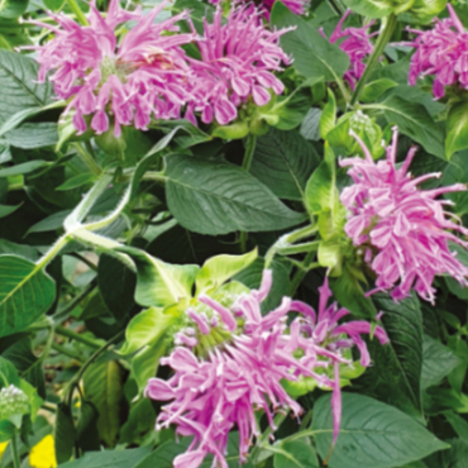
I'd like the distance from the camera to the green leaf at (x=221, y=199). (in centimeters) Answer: 50.0 centimeters
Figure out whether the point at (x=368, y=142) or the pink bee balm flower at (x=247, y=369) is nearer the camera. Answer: the pink bee balm flower at (x=247, y=369)
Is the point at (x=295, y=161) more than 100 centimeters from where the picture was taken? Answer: no
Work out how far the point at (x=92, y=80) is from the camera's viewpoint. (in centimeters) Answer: 48.0 centimeters
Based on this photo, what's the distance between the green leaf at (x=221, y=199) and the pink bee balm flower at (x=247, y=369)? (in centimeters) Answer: 8.1 centimeters
